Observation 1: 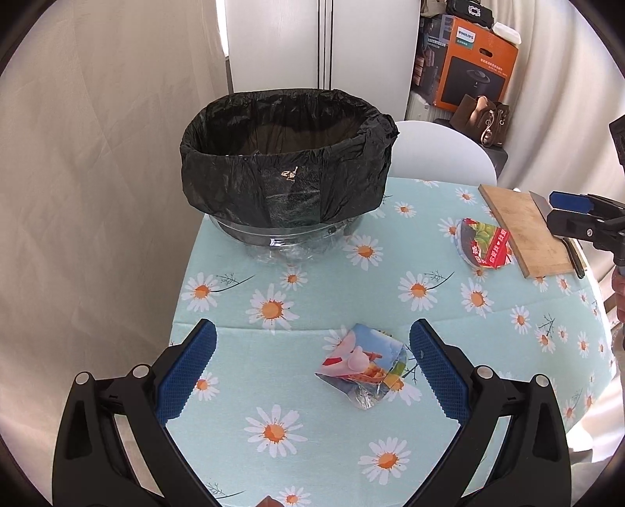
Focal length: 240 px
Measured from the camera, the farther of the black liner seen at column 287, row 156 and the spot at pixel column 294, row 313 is the spot at pixel column 294, row 313.
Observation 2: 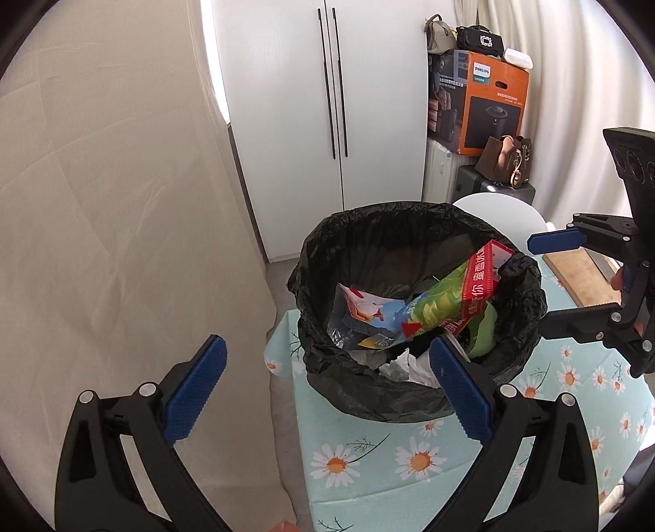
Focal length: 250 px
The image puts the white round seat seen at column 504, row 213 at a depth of 52.1 cm.
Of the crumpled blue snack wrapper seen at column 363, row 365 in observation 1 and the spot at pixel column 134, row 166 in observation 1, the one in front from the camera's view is the crumpled blue snack wrapper seen at column 363, row 365 in observation 1.
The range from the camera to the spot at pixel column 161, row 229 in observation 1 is 55.1 cm.
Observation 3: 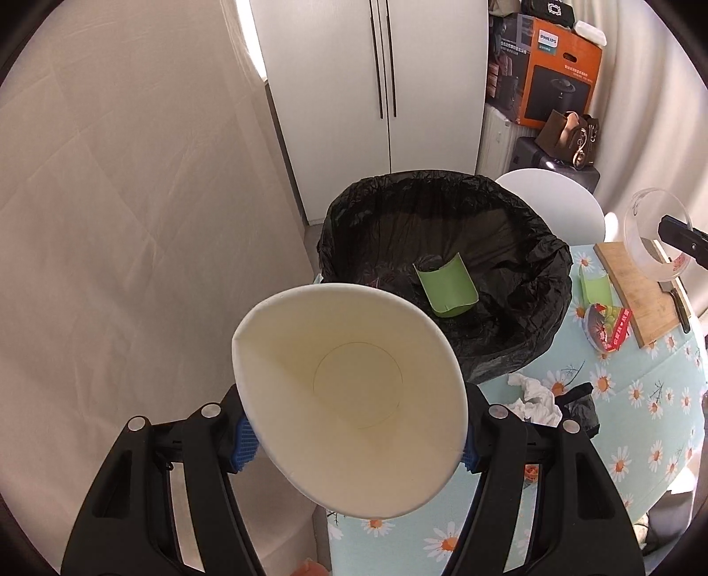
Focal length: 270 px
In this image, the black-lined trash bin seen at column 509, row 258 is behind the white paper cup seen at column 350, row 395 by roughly 18.1 cm.
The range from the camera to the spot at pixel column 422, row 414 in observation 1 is 21.4 cm.
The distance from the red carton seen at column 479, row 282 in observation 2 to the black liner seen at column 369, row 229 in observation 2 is 15.4 cm.
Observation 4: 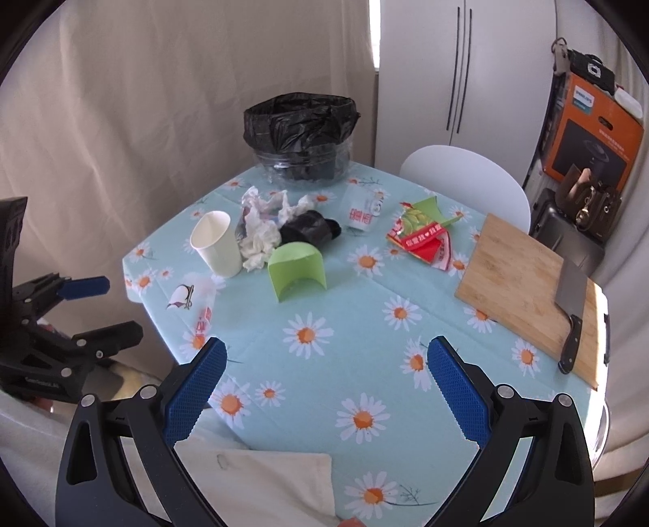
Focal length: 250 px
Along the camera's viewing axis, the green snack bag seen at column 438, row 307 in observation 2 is 22.0 cm out.
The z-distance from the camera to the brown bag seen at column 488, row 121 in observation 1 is 73.4 cm.
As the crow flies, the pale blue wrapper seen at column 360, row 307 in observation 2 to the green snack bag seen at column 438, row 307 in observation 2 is 8.4 cm.
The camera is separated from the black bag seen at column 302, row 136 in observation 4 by 40.2 cm.
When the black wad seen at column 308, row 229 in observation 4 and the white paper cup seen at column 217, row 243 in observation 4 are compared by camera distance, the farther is the black wad.
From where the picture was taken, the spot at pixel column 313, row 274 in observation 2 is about 25.1 cm away.
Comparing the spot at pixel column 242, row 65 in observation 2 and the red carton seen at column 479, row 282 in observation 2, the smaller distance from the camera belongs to the red carton seen at column 479, row 282 in observation 2.
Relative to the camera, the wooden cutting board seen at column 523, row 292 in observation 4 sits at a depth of 31.4 cm.
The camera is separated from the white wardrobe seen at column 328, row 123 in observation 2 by 106.3 cm.
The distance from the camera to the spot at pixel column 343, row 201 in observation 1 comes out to 22.4 cm.
